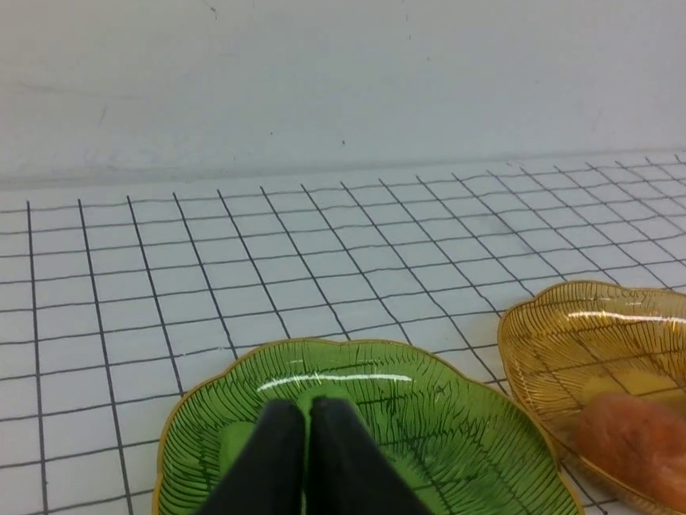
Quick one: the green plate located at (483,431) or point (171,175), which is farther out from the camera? point (171,175)
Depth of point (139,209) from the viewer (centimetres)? about 71.1 cm
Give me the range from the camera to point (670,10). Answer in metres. about 0.883 m
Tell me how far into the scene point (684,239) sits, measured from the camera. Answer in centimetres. about 80.8 cm
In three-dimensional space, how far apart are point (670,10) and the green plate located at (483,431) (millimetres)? about 630 mm
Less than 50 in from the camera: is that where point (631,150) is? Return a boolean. true
